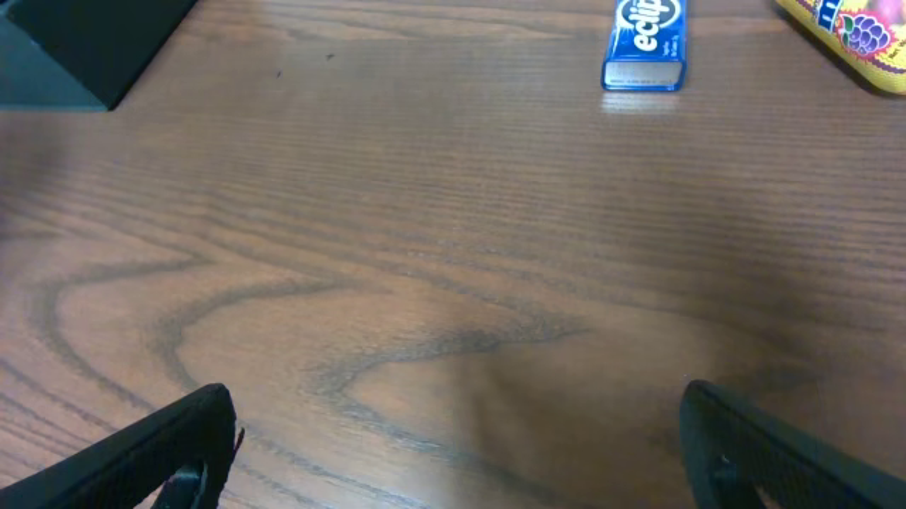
[INFO] fingertip plane to the small blue packet at column 646, row 51: 17.4 cm
[INFO] fingertip plane to the yellow candy bag at column 857, row 26: 15.5 cm
[INFO] gripper line-up move for the yellow candy bag at column 857, row 26: 17.9 cm to the right, 7.9 cm up
[INFO] gripper-frame in-plane fingertip move to the small blue packet at column 646, row 51: 9.6 cm to the right, 6.8 cm up
